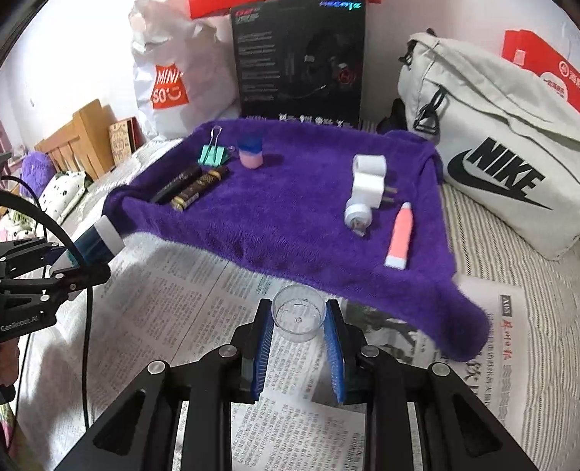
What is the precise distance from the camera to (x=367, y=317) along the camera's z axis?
0.154m

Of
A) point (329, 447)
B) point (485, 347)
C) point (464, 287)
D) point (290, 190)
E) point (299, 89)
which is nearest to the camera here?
point (329, 447)

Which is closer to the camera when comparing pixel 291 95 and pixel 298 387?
pixel 298 387

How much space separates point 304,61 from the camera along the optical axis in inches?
11.27

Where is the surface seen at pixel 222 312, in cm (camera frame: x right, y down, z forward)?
(-5.1, 5.7, 16.4)

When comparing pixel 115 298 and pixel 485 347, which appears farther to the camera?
pixel 115 298

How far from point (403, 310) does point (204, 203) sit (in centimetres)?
21.8

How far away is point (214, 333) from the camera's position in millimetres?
153

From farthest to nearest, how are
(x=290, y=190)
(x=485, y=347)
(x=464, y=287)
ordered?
1. (x=290, y=190)
2. (x=464, y=287)
3. (x=485, y=347)

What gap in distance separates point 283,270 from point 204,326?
7.3cm

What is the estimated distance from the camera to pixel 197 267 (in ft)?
0.638

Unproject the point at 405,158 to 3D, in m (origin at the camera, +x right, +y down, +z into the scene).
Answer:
(0.140, -0.096, 0.255)

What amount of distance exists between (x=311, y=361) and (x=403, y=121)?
38.9cm

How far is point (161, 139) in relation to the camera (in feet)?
1.329

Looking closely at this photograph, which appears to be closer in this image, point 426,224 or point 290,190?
point 426,224

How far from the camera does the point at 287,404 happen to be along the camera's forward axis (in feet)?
0.385

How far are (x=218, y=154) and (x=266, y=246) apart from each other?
7.64 inches

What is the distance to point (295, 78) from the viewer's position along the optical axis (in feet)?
1.025

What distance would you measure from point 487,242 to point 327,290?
0.626 feet

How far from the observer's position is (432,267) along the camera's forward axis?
0.137 m

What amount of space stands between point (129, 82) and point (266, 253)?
2.576 ft

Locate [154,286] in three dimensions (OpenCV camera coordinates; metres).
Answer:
(-0.122, 0.044, 0.182)

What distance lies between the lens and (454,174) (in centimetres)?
23.1
